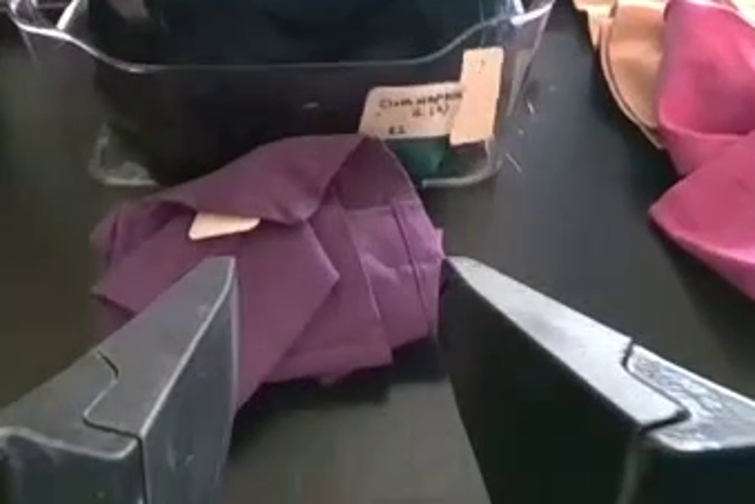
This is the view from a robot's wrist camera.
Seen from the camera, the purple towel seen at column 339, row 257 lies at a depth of 30.3 cm.
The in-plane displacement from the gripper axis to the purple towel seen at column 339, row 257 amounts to 1.4 cm right and 8.9 cm down.
